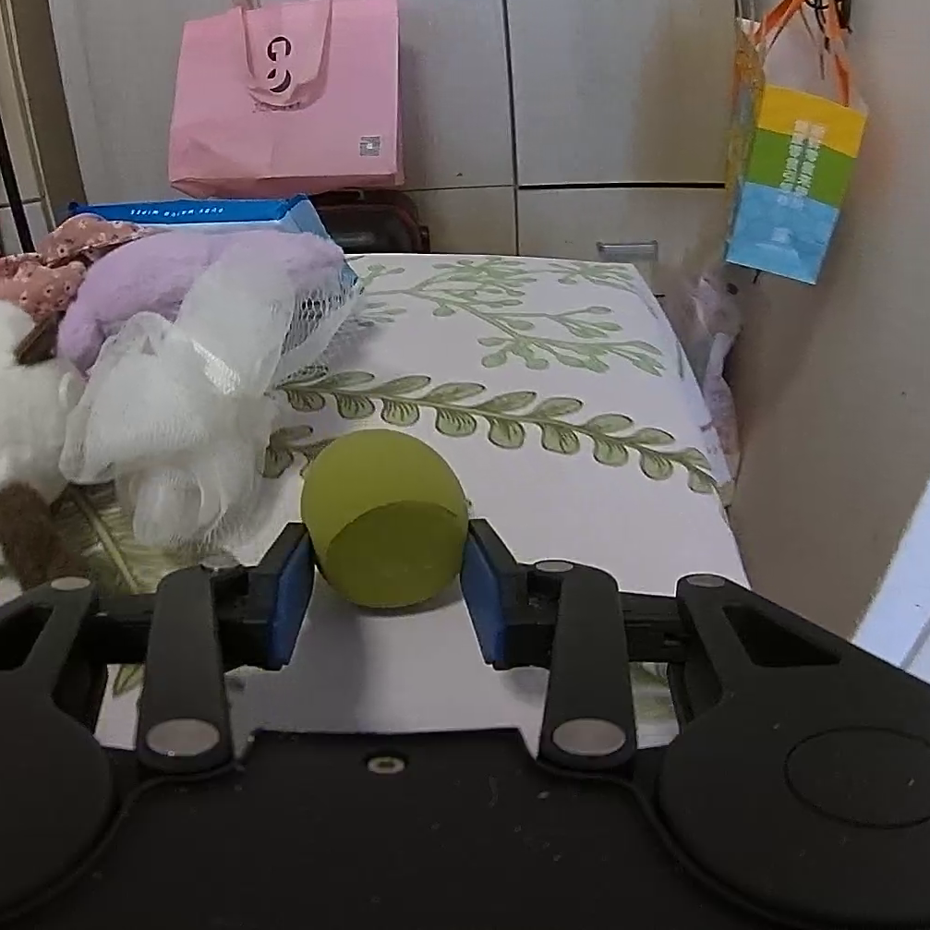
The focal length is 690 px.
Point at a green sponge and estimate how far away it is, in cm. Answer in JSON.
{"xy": [385, 506], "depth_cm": 12.8}
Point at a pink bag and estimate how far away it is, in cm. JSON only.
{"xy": [288, 93], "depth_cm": 82.7}
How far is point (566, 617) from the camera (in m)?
0.082
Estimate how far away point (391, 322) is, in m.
0.305
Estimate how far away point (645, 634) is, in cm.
8.7
